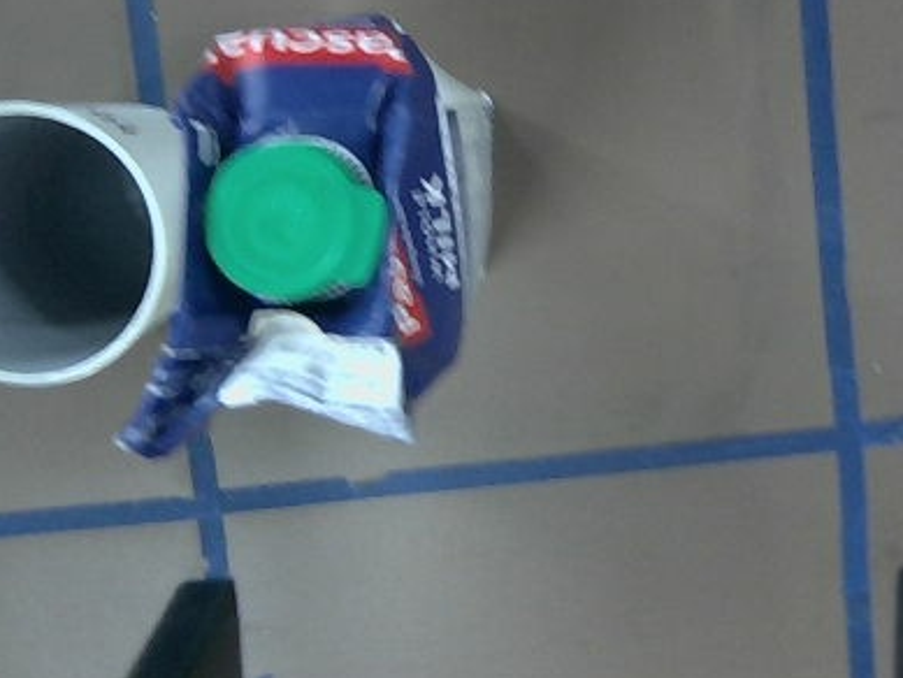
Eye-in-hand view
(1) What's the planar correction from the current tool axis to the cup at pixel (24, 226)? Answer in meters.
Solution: left: 0.175 meters, up: 0.026 meters
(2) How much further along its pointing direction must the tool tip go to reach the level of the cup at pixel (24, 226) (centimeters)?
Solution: about 22.8 centimeters
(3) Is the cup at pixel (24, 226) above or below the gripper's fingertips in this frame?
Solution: above
